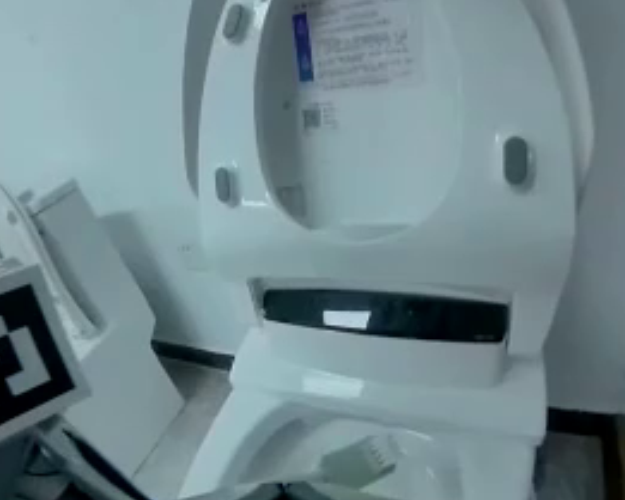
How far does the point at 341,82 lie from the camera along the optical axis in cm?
41.0

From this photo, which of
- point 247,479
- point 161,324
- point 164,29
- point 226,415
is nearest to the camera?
point 247,479

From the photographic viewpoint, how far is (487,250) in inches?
12.46

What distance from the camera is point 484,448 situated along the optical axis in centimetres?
34.9

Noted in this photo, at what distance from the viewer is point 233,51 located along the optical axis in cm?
38.7

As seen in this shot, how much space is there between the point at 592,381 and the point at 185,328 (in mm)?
1058

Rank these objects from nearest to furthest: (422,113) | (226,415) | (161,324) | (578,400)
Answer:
(422,113) → (226,415) → (578,400) → (161,324)

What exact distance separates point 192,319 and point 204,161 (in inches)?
27.52

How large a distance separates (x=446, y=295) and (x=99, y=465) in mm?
363

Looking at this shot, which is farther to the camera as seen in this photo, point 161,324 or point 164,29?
point 161,324

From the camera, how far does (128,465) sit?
815mm

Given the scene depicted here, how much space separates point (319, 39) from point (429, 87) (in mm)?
137

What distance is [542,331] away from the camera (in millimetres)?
332

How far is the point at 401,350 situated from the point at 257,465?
0.865ft

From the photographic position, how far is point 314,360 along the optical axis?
0.451 m

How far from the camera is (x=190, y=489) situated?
1.220 ft

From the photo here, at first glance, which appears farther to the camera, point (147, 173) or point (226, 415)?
point (147, 173)

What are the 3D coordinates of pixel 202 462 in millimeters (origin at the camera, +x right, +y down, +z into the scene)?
(-143, 277, 406)

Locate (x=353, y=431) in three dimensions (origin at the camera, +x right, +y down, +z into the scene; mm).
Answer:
(67, 280, 515)

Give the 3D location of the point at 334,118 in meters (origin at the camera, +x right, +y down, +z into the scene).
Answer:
(0.026, -0.156, 0.426)

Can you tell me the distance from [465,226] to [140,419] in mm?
949

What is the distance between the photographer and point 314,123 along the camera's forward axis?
1.434 ft

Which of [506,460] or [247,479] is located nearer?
[506,460]
